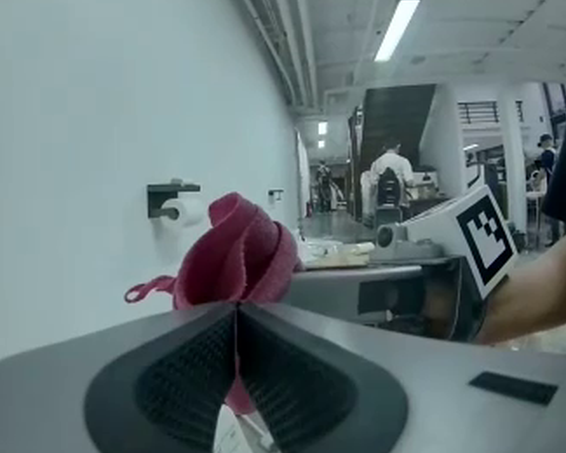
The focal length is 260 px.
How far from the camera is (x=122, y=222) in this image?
57.9 cm

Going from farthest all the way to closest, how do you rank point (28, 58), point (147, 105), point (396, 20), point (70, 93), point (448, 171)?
point (448, 171)
point (396, 20)
point (147, 105)
point (70, 93)
point (28, 58)

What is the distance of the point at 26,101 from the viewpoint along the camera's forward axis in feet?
0.947

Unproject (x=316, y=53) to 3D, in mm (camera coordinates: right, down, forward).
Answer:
(489, -2116, 2855)

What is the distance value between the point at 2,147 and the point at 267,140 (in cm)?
211.5

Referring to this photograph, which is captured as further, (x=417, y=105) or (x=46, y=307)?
(x=417, y=105)

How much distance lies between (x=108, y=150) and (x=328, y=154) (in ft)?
12.910

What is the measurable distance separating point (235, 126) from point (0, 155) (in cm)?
128.7

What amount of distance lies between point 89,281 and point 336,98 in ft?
13.188

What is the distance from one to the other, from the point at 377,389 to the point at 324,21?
10.119ft

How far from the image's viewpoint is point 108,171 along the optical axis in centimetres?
52.0

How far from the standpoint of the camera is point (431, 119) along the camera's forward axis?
3.979 meters

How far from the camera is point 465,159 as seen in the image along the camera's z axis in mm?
3569

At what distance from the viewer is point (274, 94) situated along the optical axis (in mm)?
2682

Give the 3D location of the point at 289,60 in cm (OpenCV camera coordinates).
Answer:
(13.8, -184.6, 260.1)

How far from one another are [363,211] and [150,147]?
388.0 centimetres

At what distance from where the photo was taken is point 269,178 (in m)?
2.313

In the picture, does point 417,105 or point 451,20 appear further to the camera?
point 417,105

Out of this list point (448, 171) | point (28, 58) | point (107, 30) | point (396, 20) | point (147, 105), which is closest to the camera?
point (28, 58)

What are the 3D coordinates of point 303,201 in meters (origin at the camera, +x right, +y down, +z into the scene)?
(0.326, -0.382, 4.096)

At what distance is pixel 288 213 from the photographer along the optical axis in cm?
326.6

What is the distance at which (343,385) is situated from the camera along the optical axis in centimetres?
6.9
